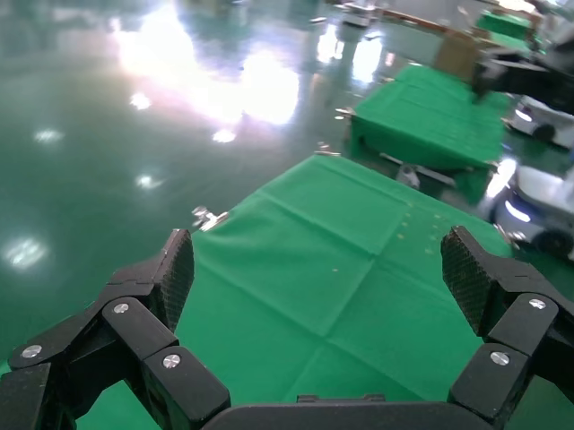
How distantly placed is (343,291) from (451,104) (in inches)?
59.87

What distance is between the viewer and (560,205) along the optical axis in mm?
2131

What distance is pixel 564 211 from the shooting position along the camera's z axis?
83.14 inches

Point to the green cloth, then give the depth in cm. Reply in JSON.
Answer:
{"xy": [334, 260], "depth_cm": 82.0}

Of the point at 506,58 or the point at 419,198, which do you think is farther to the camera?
the point at 419,198

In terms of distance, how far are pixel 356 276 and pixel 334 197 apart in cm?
26.8

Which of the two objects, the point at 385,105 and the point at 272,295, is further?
the point at 385,105

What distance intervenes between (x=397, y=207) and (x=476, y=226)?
228 millimetres

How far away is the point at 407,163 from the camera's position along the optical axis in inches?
63.03

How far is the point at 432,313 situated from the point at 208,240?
468 millimetres

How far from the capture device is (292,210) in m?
0.920

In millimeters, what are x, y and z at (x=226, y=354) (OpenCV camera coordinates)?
(-92, 213, 593)

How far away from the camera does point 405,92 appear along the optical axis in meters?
1.897

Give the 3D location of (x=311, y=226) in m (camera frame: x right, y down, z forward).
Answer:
(0.056, 0.026, 0.890)

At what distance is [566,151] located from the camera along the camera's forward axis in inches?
154.90

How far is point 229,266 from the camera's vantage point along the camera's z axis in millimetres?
733

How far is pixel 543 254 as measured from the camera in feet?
7.365

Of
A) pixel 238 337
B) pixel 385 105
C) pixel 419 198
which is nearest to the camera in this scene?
pixel 238 337
